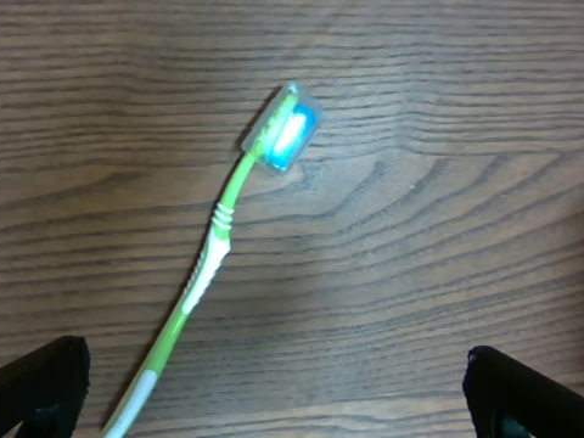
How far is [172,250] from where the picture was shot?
7.21 inches

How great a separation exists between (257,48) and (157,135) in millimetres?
60

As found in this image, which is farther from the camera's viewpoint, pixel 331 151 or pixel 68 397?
pixel 331 151

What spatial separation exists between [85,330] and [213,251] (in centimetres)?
7.3

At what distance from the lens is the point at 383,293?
0.200 meters

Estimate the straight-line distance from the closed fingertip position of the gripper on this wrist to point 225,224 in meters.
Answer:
0.090

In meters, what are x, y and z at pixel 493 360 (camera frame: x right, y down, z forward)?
(0.043, 0.031, 0.087)

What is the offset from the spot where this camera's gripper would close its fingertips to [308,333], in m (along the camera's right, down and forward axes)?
(0.013, 0.023, 0.102)

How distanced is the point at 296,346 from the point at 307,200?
0.073m

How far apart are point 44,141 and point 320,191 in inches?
4.99

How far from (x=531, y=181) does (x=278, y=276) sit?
0.449 feet

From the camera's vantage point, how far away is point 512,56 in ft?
0.640

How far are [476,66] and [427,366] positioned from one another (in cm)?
15.3

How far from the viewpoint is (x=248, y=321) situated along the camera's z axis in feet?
0.631

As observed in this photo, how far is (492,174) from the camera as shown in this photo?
20.1cm

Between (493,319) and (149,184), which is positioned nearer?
(149,184)

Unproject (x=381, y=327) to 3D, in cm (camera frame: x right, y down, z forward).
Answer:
(4.5, 5.5, 20.2)

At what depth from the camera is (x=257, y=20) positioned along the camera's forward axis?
0.177 metres

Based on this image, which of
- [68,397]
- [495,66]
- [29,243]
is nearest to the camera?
[68,397]

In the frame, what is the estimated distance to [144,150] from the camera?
0.176 meters

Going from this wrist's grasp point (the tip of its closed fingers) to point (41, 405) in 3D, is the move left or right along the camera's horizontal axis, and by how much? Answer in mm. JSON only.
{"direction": "left", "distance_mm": 45}

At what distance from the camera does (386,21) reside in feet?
0.606

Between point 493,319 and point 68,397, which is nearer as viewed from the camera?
point 68,397

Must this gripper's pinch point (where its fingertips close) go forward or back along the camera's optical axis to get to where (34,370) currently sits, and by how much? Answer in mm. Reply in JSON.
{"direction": "back", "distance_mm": 22}

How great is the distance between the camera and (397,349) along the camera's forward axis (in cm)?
20.5

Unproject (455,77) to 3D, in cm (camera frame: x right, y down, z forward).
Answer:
(7.8, -6.8, 19.2)

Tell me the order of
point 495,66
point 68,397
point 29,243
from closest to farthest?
point 68,397 < point 29,243 < point 495,66
